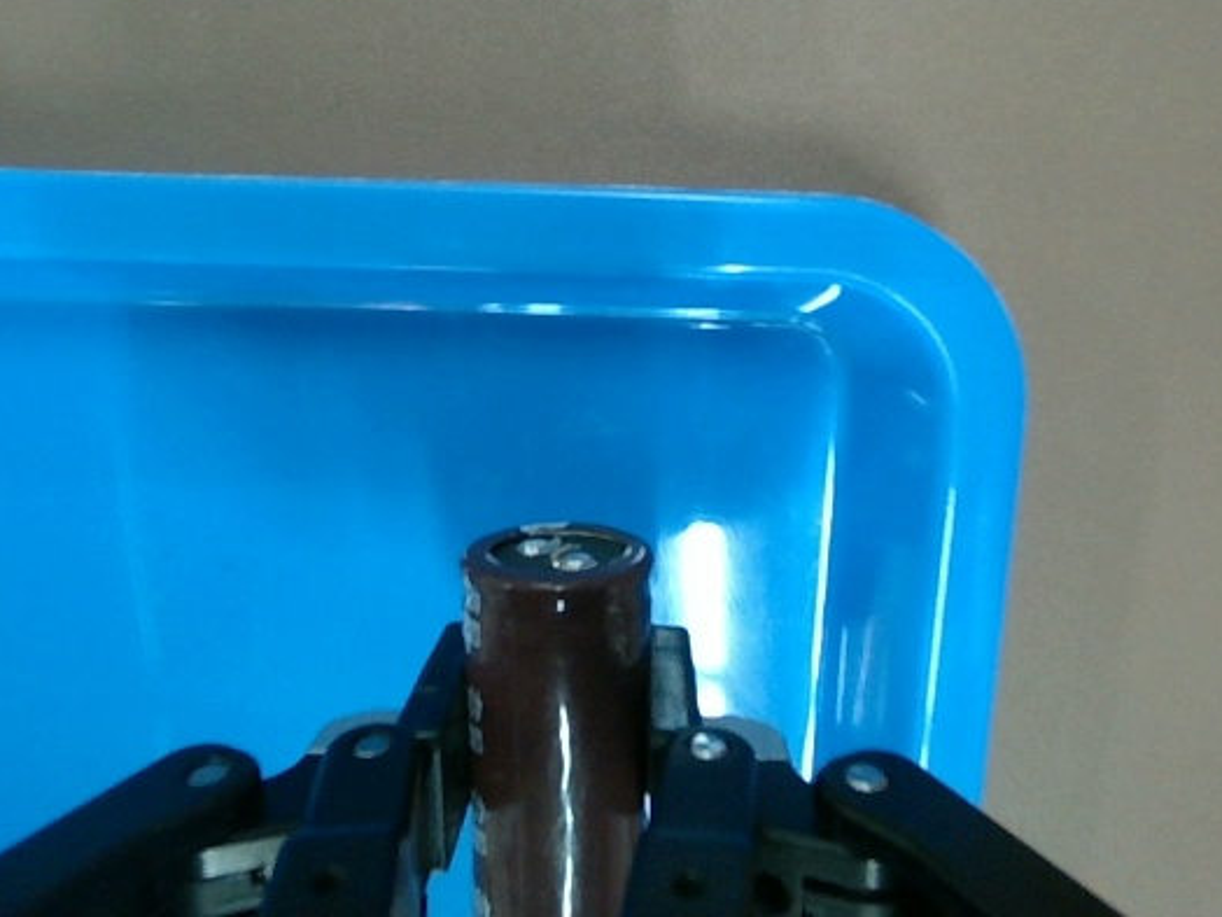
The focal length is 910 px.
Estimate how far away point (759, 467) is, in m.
0.184
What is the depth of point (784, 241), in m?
0.144
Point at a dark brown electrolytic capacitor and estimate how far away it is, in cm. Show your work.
Pixel: (556, 696)
Edge pixels: (469, 719), (649, 719)
Size in the image = 649 - 469 = 180 px
True size ≈ 2.6 cm
Distance = focal length · true size / size in the image = 910 · 2.6 / 180 = 13.1 cm
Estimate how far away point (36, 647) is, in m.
0.190
